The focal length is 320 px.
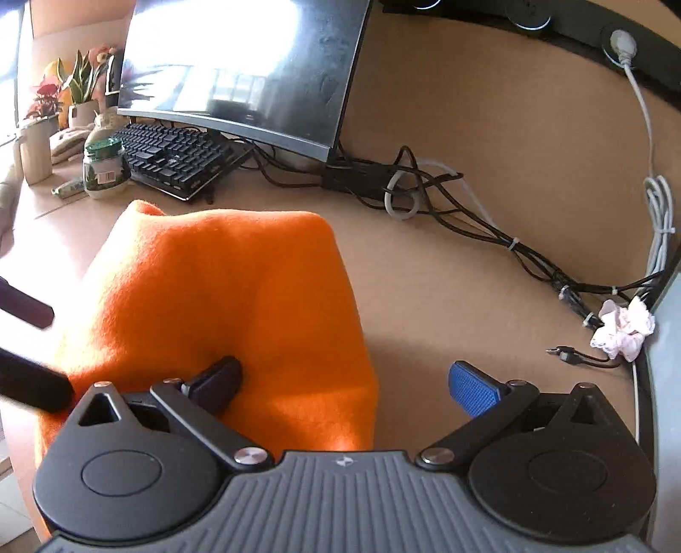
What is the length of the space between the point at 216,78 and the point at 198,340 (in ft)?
1.310

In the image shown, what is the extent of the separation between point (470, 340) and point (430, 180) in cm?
20.5

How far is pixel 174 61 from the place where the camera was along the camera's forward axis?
0.390 metres

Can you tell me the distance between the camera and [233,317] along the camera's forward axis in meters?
0.128

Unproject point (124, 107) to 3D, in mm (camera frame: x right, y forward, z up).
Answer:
(-517, 528, 434)

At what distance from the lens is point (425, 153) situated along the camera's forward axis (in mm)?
418

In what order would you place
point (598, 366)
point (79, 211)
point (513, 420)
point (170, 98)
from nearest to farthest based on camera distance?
point (513, 420) < point (598, 366) < point (79, 211) < point (170, 98)

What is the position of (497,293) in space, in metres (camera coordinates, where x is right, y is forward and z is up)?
(0.165, 0.314, -0.003)

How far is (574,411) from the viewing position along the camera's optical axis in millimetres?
64

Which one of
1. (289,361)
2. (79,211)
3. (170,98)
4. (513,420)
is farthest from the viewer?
(170,98)

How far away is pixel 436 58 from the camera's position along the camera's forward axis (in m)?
0.343

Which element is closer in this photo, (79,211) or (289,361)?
(289,361)

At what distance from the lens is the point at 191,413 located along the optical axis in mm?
70

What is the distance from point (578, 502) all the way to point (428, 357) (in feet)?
0.661

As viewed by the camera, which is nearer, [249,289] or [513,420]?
[513,420]

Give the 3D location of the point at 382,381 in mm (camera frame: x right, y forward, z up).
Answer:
(26, 211, -62)

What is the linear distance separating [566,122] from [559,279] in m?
0.199

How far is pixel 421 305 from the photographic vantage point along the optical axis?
0.281m

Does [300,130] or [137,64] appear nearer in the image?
[300,130]

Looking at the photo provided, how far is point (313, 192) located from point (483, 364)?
33.2cm

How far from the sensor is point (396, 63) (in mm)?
379

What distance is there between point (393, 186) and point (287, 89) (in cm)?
17.2

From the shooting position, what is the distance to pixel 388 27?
0.353 m
